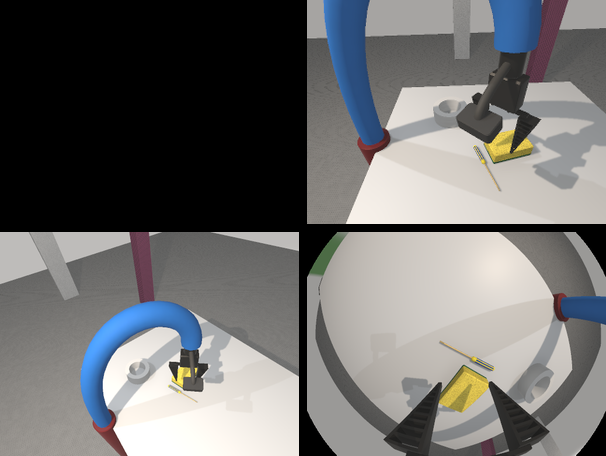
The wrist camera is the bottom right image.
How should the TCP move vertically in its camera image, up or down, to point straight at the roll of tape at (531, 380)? down
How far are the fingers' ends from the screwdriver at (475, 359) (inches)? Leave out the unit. 3.2
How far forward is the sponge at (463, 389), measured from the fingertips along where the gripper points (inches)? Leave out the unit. 2.0
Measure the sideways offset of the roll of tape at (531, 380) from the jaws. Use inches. right by 6.7
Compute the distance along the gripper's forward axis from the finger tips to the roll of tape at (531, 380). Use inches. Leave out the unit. 1.9
